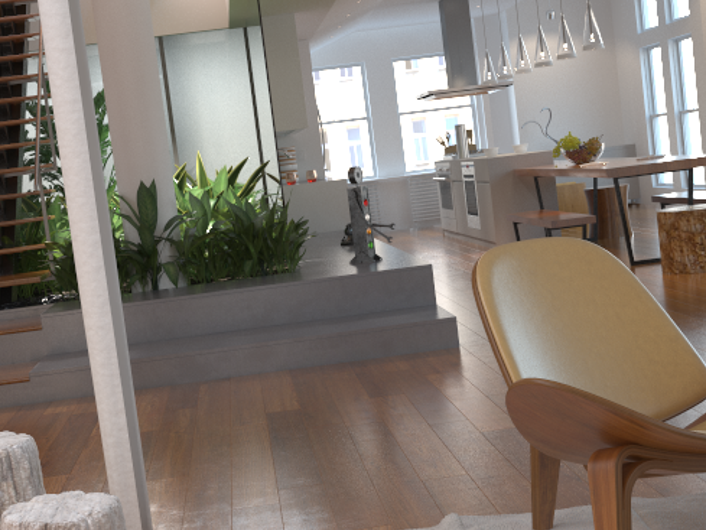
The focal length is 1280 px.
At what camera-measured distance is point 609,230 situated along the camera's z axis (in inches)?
448

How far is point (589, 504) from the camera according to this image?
3405mm

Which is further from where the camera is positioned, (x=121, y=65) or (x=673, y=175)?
(x=673, y=175)

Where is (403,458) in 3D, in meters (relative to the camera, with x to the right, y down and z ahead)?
(0.16, 0.63, 4.16)

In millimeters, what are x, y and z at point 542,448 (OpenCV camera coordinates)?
(396, 385, 2692)

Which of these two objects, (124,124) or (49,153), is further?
(49,153)

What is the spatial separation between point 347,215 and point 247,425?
6.26m

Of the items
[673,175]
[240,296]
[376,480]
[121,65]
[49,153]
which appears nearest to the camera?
[376,480]

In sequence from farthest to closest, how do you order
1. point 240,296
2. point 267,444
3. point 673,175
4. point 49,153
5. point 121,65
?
point 673,175 → point 49,153 → point 121,65 → point 240,296 → point 267,444

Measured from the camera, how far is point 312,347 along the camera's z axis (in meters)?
6.24

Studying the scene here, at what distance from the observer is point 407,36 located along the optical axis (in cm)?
1619

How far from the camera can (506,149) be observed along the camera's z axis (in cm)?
1632

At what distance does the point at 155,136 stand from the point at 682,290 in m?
3.15

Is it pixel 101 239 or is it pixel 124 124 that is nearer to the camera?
pixel 101 239

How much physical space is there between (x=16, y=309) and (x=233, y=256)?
1.27 m

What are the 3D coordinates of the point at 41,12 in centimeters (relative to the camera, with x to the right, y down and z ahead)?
(-81, -65, 330)

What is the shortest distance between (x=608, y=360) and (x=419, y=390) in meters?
2.32

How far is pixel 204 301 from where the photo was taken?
676 centimetres

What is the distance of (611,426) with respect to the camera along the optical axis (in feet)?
7.99

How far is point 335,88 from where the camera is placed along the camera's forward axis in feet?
53.4

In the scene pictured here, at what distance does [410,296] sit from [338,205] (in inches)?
171

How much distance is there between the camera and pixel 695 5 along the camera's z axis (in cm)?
1315

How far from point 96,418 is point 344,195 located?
5.83m
